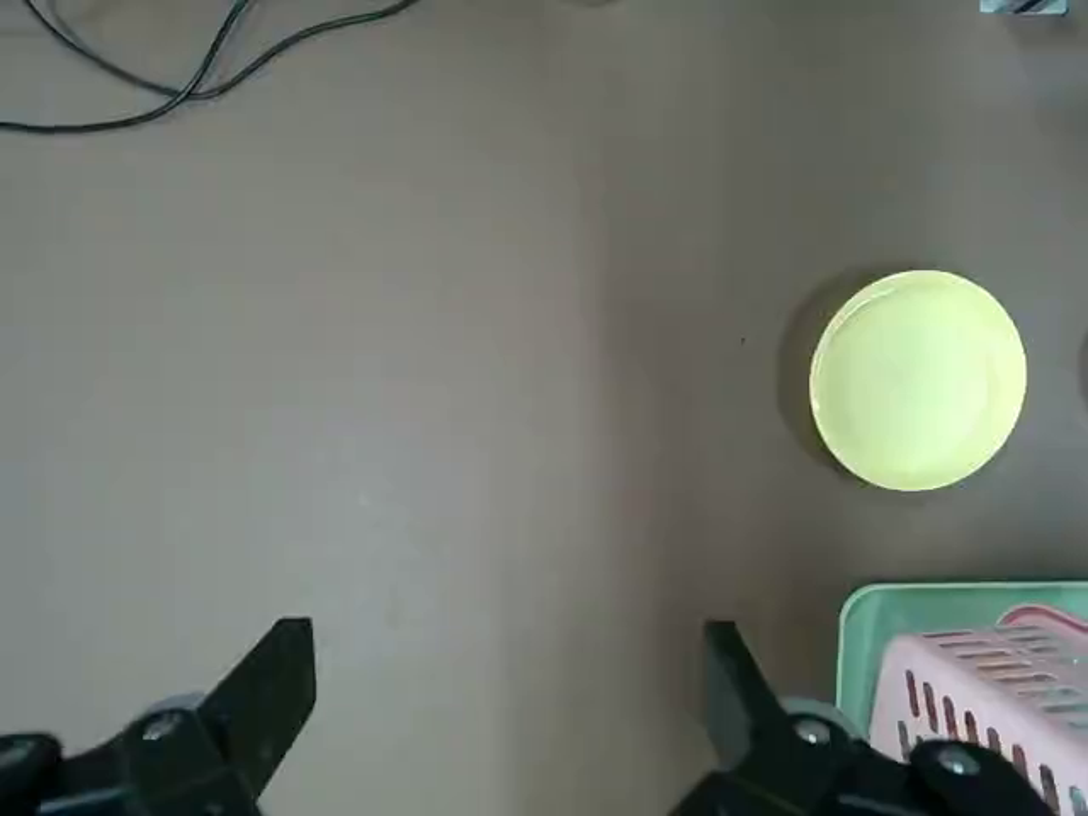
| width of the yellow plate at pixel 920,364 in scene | 18.7 cm |
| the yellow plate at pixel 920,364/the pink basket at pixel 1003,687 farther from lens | the yellow plate |
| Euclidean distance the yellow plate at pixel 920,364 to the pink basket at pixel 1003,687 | 26.9 cm |
